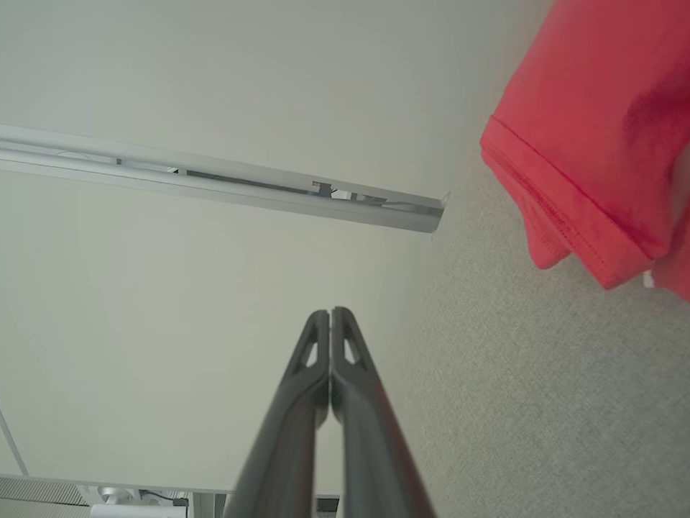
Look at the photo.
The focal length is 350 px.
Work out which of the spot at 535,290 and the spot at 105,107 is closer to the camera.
the spot at 535,290
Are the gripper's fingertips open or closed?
Nearly closed
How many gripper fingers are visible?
Two
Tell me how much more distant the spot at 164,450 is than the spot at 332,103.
36.6 centimeters
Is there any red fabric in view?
Yes, there is red fabric at the upper right.
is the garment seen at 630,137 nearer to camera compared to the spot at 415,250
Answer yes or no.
yes
